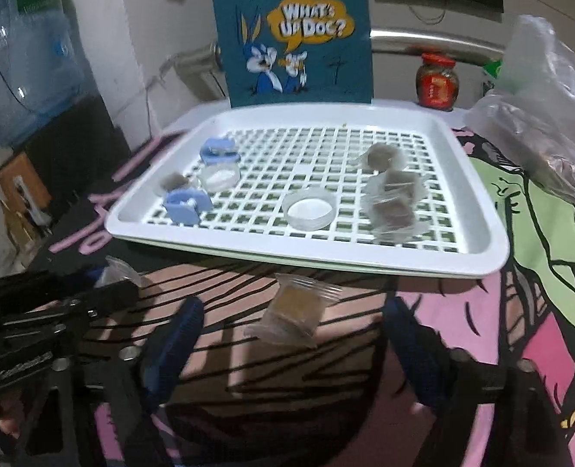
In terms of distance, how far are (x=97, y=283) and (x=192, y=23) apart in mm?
678

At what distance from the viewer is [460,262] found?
12.4 centimetres

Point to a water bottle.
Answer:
(17,63)

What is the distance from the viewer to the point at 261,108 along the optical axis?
0.342m

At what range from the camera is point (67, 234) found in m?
0.258

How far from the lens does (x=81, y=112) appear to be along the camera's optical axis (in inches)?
14.24

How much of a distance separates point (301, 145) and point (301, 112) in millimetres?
72

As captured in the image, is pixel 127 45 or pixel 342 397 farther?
pixel 127 45

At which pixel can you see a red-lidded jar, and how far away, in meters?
(437, 83), 0.351 meters

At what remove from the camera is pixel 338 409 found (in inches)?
4.45

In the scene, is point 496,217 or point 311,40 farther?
point 311,40

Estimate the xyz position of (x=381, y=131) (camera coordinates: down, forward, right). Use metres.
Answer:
(-0.128, 0.301, 0.118)

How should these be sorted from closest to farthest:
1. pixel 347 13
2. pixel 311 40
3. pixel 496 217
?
1. pixel 496 217
2. pixel 347 13
3. pixel 311 40

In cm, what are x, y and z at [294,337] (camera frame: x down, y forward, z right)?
(5.8, 14.0, 0.4)

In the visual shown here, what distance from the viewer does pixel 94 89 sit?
428 millimetres

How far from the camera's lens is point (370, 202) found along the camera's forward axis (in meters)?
0.183

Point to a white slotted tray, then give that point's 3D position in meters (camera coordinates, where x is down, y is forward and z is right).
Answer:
(484, 257), at (0.015, 0.123, 0.114)

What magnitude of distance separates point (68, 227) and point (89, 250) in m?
0.093

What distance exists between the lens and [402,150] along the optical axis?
0.854ft

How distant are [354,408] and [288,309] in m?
0.066
